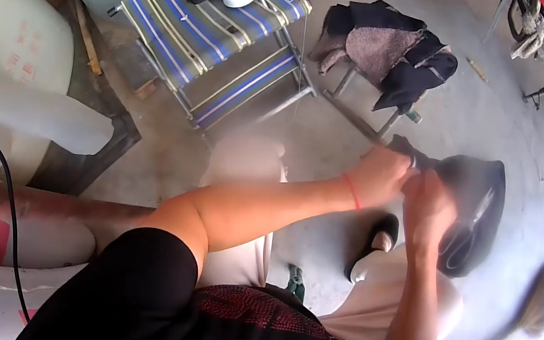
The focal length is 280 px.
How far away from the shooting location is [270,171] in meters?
0.36

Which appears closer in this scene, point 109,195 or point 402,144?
point 402,144

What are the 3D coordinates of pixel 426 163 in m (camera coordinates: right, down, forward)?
(0.203, -0.005, 0.321)

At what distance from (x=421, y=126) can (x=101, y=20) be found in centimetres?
125.7

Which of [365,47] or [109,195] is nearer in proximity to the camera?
[365,47]

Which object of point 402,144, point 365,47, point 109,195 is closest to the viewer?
point 402,144

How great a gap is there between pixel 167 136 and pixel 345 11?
0.63 metres

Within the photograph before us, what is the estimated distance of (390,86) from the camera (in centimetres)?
56.0

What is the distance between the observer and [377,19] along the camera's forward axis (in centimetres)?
53.1

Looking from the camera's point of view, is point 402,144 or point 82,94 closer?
point 402,144

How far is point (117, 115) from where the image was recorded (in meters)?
0.84

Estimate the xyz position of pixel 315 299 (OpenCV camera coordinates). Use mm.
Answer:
(136, 377, 743)

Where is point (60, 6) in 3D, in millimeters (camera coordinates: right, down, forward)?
(-990, -782, 855)

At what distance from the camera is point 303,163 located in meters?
0.81

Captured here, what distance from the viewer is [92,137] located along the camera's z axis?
2.101 feet

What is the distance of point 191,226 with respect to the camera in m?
0.27

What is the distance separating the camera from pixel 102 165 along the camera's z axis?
0.81m

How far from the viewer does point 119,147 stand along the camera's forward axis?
823mm

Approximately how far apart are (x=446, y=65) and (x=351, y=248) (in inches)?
21.92

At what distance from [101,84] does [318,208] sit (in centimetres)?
93.2

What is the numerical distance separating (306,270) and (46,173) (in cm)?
95.7

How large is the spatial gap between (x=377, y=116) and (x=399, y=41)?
0.946 feet

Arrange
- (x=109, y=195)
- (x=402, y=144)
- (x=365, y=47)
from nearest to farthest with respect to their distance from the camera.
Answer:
(x=402, y=144) < (x=365, y=47) < (x=109, y=195)
